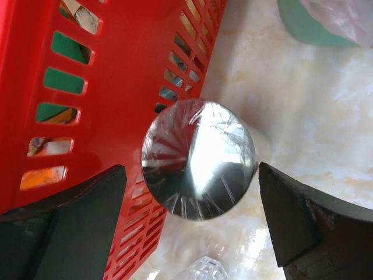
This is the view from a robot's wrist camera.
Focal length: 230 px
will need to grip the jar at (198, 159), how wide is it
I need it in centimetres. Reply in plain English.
My estimate is 6.6 centimetres.

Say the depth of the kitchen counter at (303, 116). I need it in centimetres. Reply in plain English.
Looks like 24.2 centimetres.

